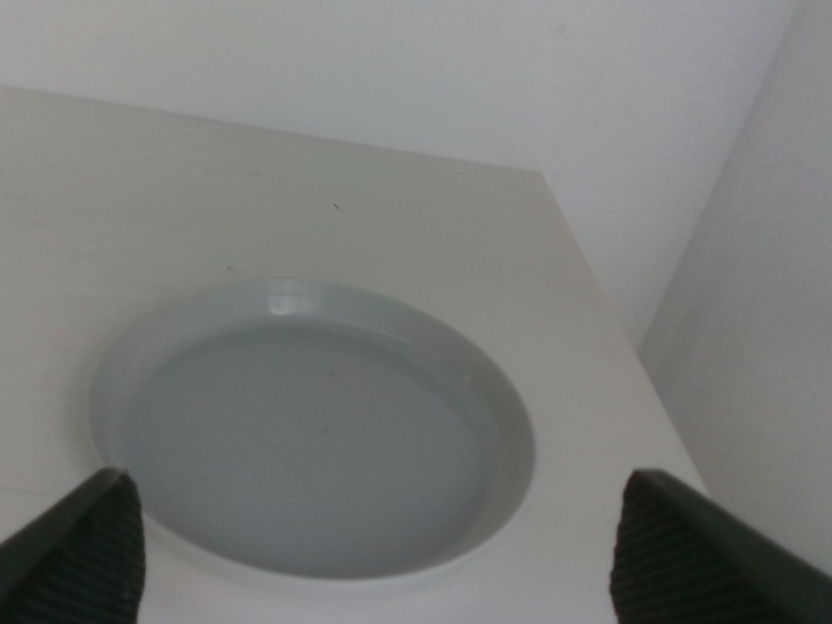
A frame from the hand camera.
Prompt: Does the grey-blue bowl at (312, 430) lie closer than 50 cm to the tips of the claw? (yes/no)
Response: Yes

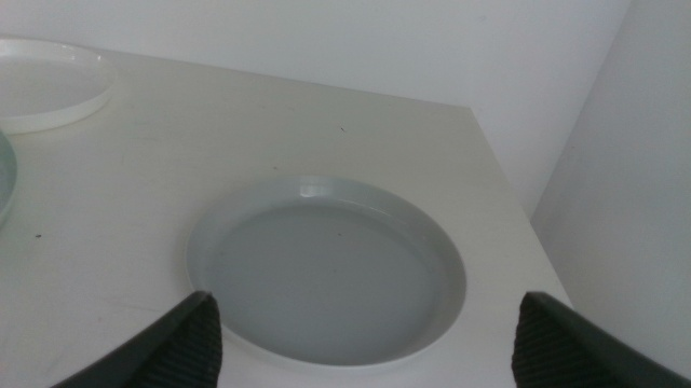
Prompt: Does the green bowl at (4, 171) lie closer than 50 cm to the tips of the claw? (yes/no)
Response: Yes

